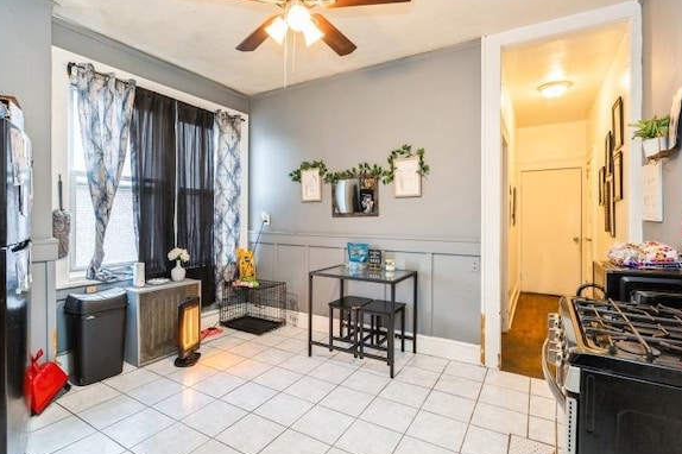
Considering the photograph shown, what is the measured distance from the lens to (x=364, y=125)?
11.9 ft

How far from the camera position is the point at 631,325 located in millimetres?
1210

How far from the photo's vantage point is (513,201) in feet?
17.1

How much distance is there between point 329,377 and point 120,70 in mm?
3186

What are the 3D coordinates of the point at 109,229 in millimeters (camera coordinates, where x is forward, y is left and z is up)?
(3033, 2044, -27)

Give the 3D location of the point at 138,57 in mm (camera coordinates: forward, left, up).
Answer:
(3180, 1867, 1557)

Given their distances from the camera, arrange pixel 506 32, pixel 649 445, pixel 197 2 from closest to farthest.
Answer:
pixel 649 445, pixel 197 2, pixel 506 32

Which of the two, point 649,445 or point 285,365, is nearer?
point 649,445

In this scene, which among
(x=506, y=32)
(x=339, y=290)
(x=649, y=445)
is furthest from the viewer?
(x=339, y=290)

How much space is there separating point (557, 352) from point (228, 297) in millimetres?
3582

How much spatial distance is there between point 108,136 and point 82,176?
40 cm

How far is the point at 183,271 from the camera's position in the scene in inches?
132

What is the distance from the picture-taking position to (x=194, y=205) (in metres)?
3.69

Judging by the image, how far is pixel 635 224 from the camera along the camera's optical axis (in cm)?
263

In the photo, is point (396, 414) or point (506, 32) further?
point (506, 32)

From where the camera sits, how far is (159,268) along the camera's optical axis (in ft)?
10.9

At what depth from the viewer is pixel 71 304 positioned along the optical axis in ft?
8.45

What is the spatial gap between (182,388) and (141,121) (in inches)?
91.9

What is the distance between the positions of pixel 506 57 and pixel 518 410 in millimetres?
2942

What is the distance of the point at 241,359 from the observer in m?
3.10

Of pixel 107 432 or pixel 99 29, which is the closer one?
pixel 107 432

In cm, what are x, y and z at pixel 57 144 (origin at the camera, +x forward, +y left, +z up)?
(261, 216, 63)

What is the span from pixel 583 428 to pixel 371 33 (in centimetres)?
295
